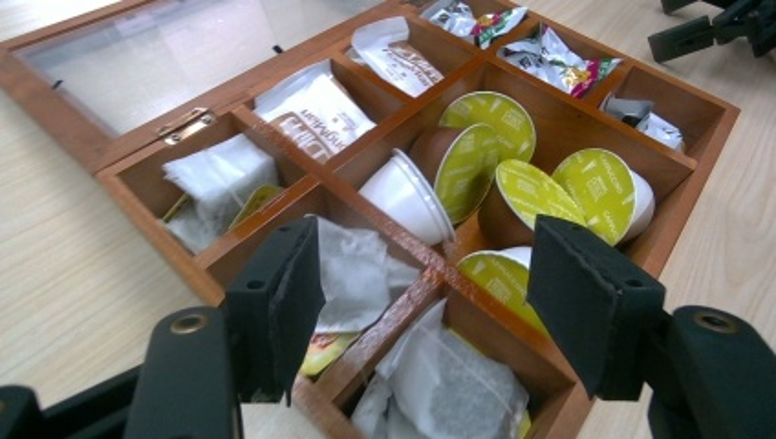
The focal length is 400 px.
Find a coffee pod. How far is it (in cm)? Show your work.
Pixel: (398, 189)
Opposite edges: (379, 170), (453, 236)
Size in pixels = √((453 − 379)² + (236 − 170)²) = 99 px
Actual size ≈ 4.5 cm
Depth = focal length × actual size / size in pixels = 400 × 4.5 / 99 = 18.2 cm
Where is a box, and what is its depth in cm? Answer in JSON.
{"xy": [121, 147], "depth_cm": 17.4}
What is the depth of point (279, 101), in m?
0.20
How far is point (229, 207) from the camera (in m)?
0.17
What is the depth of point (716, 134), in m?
0.20
